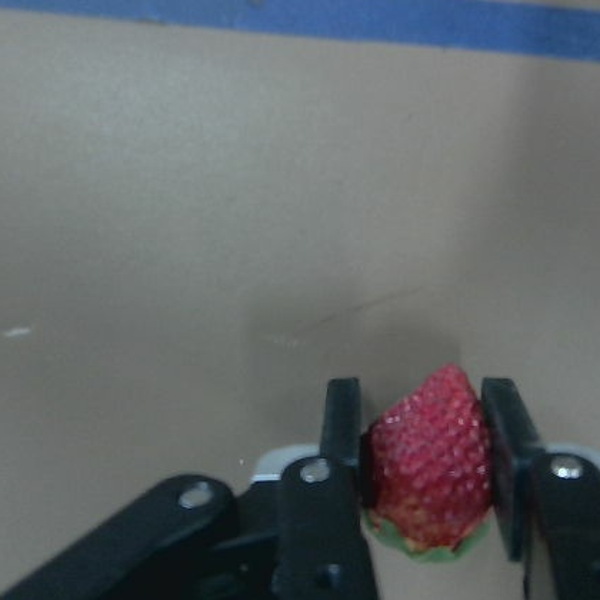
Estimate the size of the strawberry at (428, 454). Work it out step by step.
Actual size ~ 3.3 cm
Edges: (425, 381), (432, 548)
Apparent size = sqrt((432 - 425)**2 + (548 - 381)**2) = 167 px
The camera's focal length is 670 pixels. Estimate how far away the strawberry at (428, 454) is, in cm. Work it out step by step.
Depth = focal length * actual size / apparent size = 670 * 3.3 / 167 = 13.2 cm
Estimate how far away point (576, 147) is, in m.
0.14
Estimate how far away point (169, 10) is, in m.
0.13
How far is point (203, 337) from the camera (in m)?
0.15
